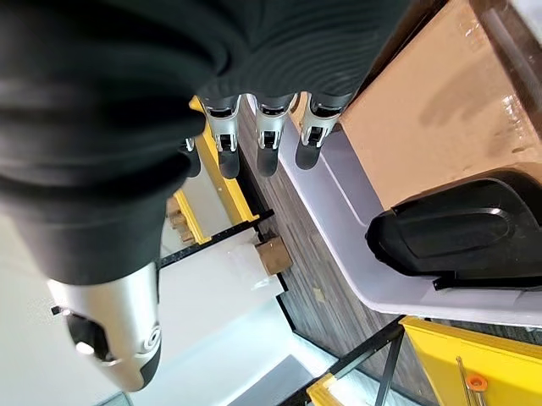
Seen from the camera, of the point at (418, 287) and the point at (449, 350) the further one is the point at (449, 350).
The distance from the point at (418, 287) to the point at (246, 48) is forty-four centimetres.
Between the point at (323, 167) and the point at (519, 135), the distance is thirty centimetres.
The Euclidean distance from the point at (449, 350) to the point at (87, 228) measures eighty centimetres.
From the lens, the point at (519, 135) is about twenty-five centimetres away.
